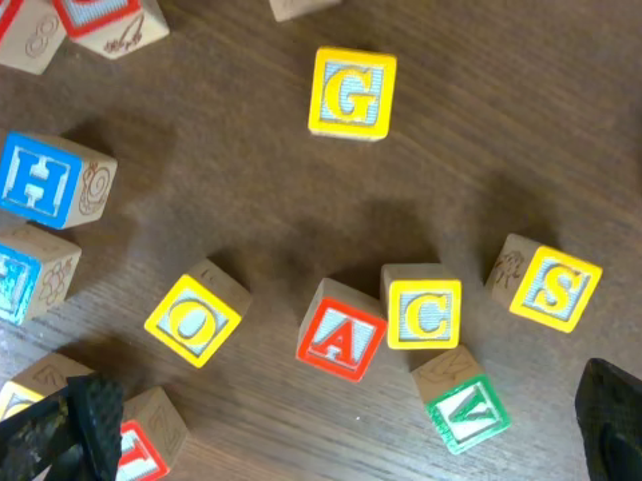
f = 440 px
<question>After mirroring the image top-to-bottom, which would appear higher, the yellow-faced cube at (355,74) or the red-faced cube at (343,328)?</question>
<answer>the red-faced cube</answer>
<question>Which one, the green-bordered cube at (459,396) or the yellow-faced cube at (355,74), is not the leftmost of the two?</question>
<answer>the green-bordered cube</answer>
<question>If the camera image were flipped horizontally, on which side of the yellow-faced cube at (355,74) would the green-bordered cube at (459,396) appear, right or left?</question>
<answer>left</answer>
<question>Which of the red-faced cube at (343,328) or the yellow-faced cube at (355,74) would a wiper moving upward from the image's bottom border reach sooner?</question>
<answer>the red-faced cube</answer>
